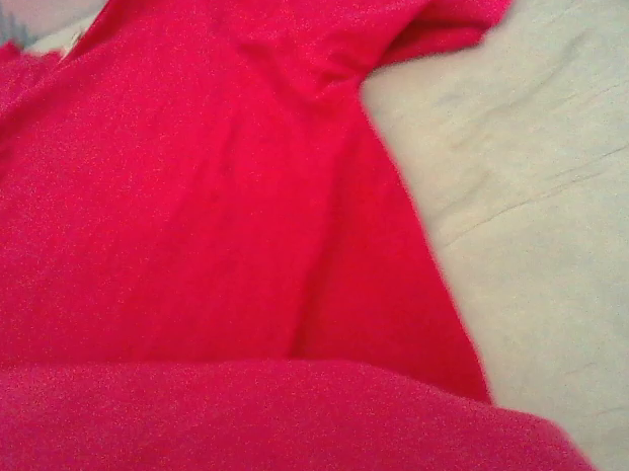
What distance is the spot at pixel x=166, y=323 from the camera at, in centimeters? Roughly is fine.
21 centimeters
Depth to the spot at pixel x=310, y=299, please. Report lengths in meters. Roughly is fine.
0.19 meters
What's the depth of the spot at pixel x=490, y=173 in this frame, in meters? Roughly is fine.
0.20 meters
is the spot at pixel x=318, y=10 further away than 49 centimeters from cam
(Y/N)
N
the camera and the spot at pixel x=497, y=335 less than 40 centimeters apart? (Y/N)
Y
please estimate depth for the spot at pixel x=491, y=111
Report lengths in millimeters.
211 millimeters
